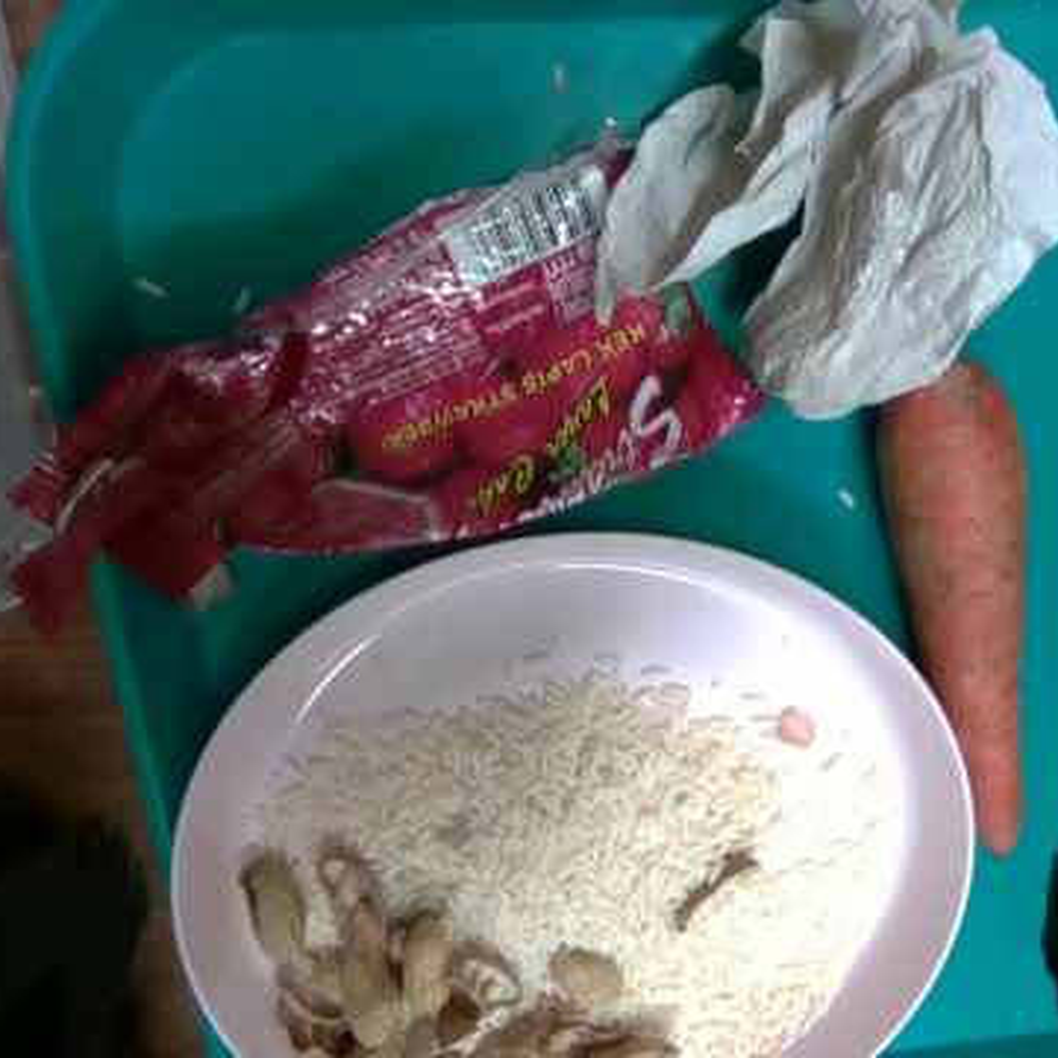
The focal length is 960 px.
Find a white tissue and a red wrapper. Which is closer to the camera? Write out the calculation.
White tissue: pixel (897, 133), depth ≈ 13.9 cm
Red wrapper: pixel (427, 407), depth ≈ 18.3 cm
Compare the depths: 13.9 < 18.3
Closer to the camera: white tissue
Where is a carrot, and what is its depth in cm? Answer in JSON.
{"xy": [950, 445], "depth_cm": 19.0}
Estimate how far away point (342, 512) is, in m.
0.19
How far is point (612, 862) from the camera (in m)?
0.23
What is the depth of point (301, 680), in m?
0.20
